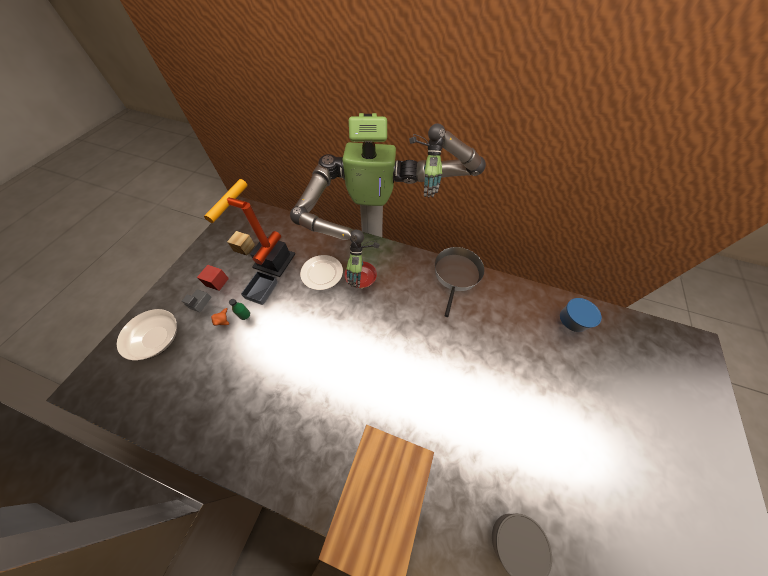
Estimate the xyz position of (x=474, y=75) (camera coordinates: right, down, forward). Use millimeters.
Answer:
(449, -1053, 1384)

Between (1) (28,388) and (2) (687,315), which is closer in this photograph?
(1) (28,388)

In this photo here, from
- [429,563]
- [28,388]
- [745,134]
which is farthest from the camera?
[28,388]

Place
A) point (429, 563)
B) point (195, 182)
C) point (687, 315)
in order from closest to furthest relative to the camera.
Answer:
point (429, 563)
point (687, 315)
point (195, 182)

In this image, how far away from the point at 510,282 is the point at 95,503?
205.5 cm

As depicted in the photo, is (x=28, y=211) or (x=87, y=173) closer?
(x=28, y=211)

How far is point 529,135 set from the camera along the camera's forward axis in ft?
4.98

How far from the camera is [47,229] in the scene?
9.514 feet

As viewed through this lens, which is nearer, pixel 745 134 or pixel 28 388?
pixel 745 134

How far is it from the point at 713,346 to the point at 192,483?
8.580 feet

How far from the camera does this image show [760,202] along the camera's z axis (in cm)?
140.5

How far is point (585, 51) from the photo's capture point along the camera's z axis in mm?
1185

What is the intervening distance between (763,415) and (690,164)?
85.93 inches

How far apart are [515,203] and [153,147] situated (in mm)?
4464

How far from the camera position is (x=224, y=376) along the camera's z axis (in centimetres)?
130.2

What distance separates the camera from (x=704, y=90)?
1.16 meters

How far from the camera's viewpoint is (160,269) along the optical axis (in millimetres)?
2671

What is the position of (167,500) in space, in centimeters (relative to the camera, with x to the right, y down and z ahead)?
(-80.8, 79.3, 104.2)

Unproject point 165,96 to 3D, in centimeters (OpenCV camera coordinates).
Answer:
(-289.2, -253.4, 369.6)

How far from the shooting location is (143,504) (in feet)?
3.40

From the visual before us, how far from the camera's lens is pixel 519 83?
1.35m

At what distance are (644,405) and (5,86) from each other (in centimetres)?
624.3

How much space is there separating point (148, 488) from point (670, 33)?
2.64m
